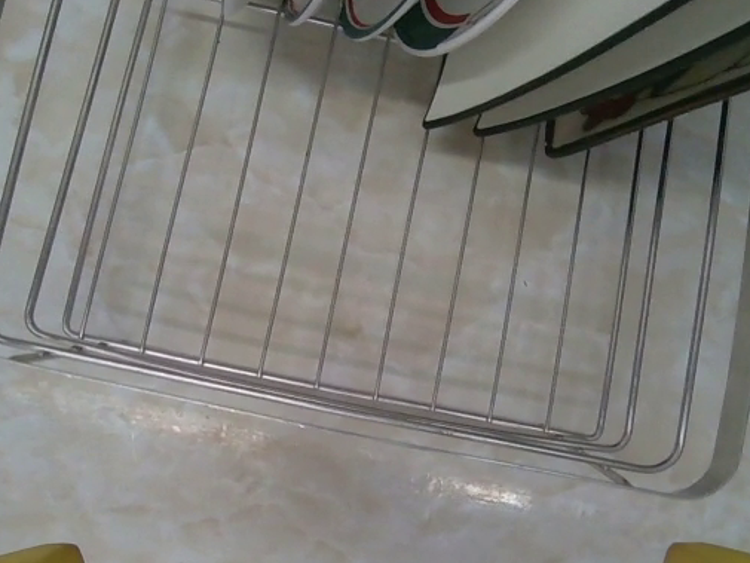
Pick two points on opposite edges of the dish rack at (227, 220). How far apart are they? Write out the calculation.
Real span: about 22.8 cm
Edge pixels: (314, 424), (382, 39)
Span in pixels = sqrt((382 - 314)^2 + (424 - 39)^2) = 391 px
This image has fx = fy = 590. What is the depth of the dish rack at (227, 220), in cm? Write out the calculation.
Distance from the camera = focal length * real span / span in pixels = 590 * 22.8 / 391 = 34.4 cm
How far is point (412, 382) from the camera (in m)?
0.323
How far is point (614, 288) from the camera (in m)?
0.336
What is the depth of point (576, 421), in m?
0.327
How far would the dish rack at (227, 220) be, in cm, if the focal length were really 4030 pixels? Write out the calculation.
Distance from the camera = focal length * real span / span in pixels = 4030 * 22.8 / 391 = 235.0 cm
